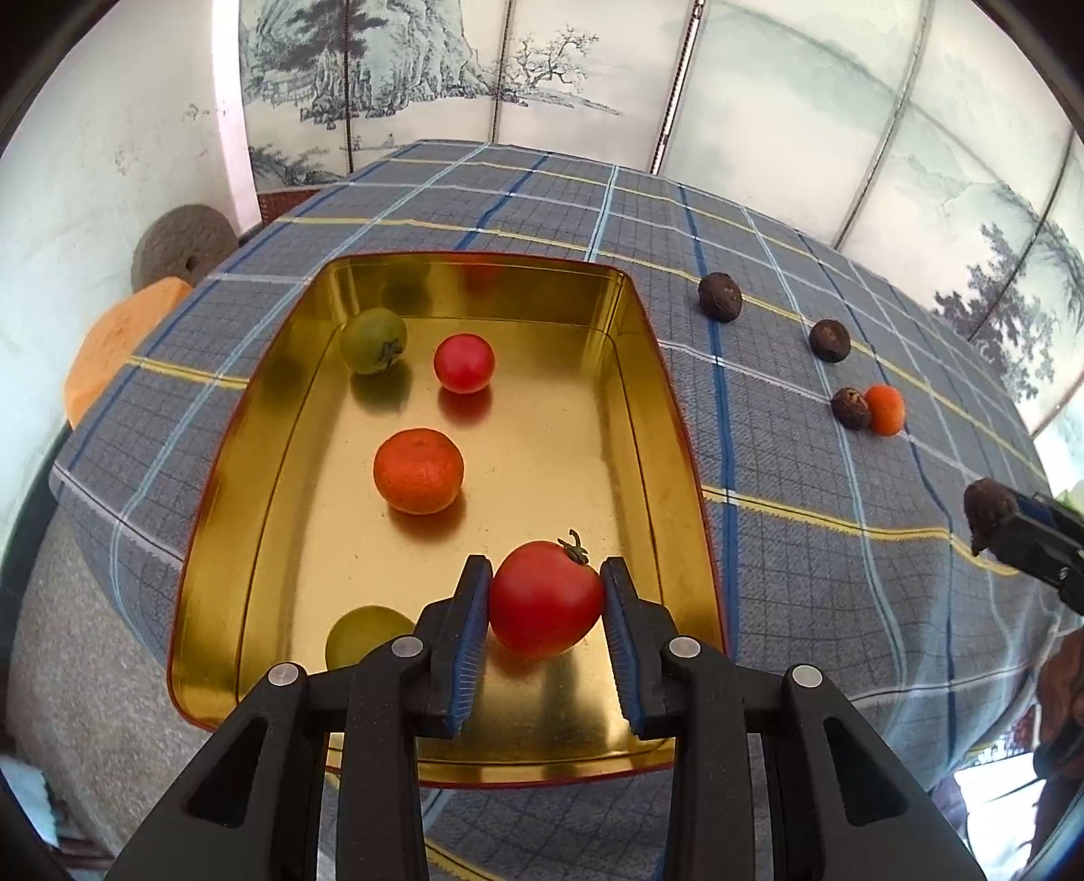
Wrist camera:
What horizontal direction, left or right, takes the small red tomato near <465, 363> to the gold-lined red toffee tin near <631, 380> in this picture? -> right
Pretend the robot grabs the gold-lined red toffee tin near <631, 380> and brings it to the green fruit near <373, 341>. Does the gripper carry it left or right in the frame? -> left
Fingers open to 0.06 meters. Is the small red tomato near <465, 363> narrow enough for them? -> yes
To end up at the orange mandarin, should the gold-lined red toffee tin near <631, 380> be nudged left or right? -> left
